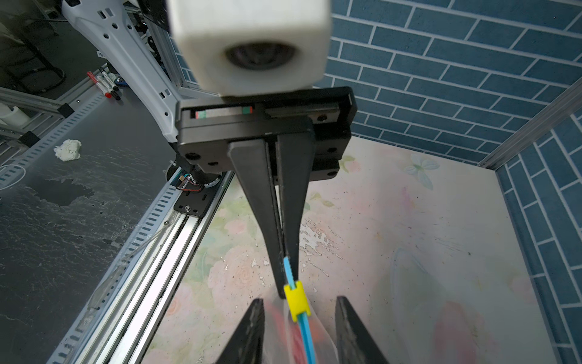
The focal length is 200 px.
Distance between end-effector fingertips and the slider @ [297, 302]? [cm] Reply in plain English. It measures 0.3cm.
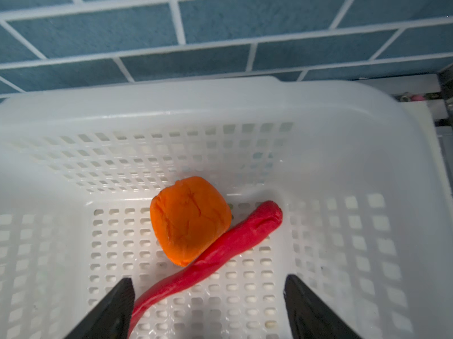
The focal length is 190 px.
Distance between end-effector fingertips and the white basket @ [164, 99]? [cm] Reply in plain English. It measures 8.7cm.
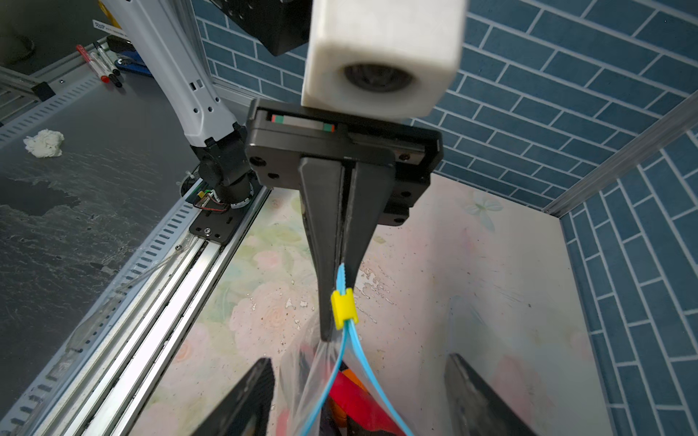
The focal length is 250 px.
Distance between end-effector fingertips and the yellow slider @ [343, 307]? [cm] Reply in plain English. It measures 2.2cm.
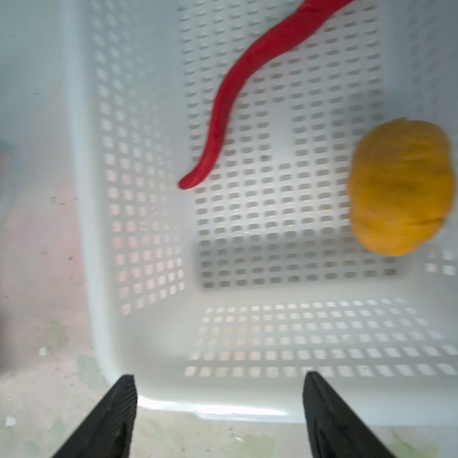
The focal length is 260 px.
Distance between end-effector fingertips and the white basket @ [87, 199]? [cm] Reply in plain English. It measures 12.3cm.
